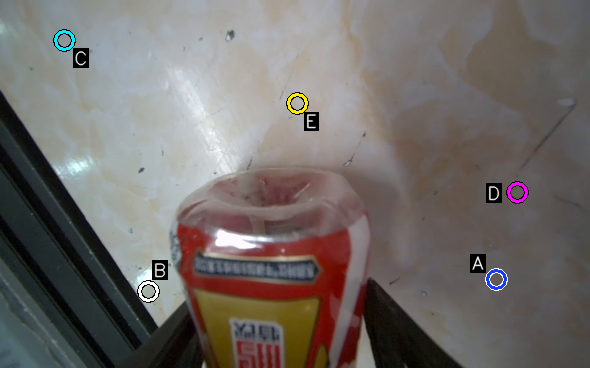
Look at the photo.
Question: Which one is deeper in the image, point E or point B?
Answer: point B

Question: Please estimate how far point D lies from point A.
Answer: ~0.044 m

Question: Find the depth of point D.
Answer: ~0.095 m

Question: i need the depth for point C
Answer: ~0.097 m

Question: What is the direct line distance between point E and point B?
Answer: ~0.136 m

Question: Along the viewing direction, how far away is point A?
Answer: ~0.106 m

